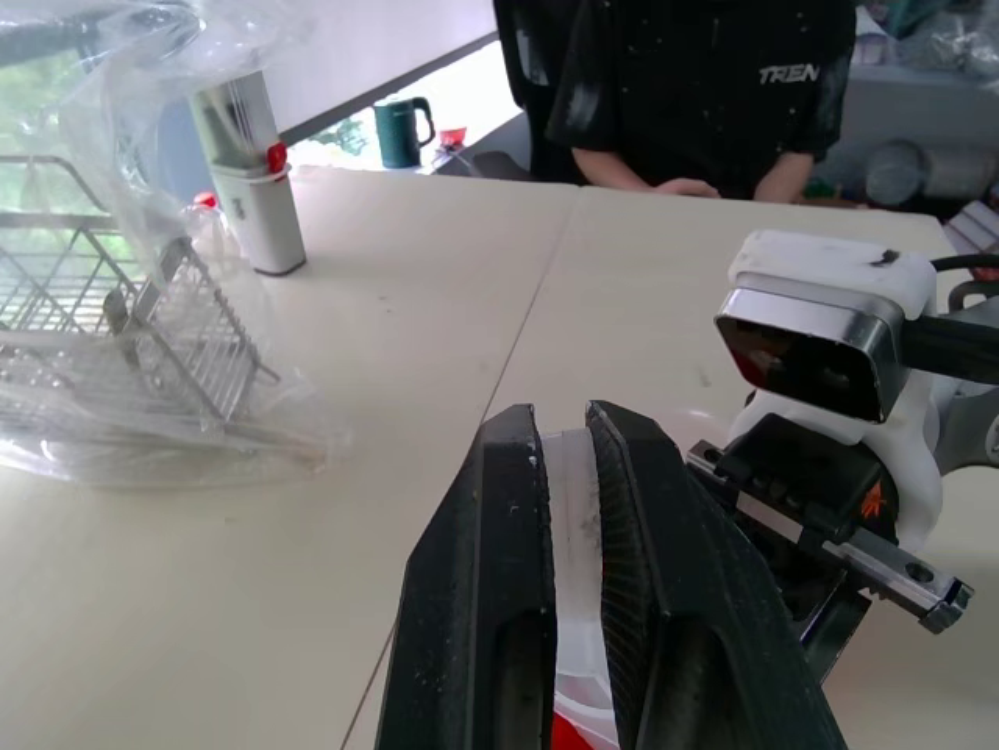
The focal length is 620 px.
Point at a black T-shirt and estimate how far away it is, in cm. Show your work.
Position in the image: (768, 102)
Endpoints: (558, 98), (842, 98)
Size in the image = 842 - 558 = 284 px
True size ≈ 44.9 cm
Distance = focal length * true size / size in the image = 620 * 44.9 / 284 = 98.0 cm
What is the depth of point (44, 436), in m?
0.35
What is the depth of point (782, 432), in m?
0.18
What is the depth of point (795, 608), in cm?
17.6
